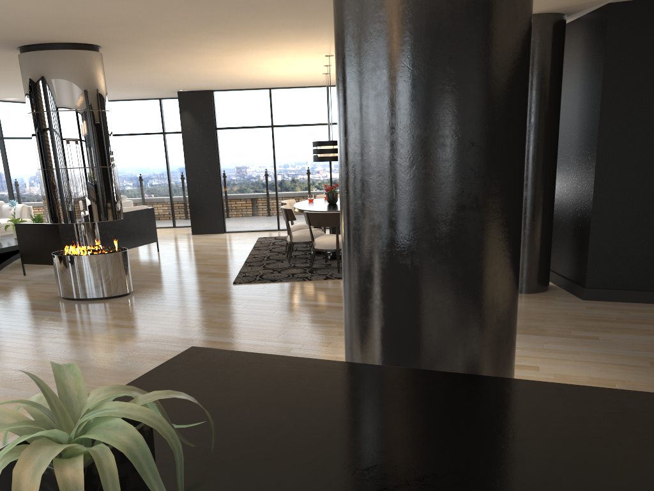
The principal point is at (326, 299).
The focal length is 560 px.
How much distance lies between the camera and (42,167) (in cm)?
617

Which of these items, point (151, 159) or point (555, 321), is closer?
point (555, 321)

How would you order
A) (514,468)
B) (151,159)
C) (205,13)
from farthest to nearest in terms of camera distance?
1. (151,159)
2. (205,13)
3. (514,468)

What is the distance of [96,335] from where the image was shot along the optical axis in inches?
205

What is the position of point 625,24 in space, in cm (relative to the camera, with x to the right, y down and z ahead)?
(265, -244, 501)

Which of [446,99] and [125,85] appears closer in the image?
[446,99]

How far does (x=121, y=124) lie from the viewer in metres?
12.1

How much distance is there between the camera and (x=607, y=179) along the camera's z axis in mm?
5366

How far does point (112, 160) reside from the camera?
6.28 meters

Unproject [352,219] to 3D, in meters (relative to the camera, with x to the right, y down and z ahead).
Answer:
(0.11, -0.33, 2.33)

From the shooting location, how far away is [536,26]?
5358mm

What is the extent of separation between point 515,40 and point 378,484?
1979 millimetres

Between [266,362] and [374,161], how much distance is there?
1099 millimetres

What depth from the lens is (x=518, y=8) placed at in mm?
2199

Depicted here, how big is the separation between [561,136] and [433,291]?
4635 millimetres

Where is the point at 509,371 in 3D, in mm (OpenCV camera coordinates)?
(862, 340, 2657)

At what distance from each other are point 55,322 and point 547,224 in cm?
514

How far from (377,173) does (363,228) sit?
228 mm

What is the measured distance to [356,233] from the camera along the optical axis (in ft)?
7.66

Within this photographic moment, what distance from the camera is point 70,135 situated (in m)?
6.00

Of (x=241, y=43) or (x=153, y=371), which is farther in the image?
(x=241, y=43)

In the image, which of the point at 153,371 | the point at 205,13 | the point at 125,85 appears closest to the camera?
the point at 153,371

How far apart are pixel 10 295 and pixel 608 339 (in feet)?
21.7
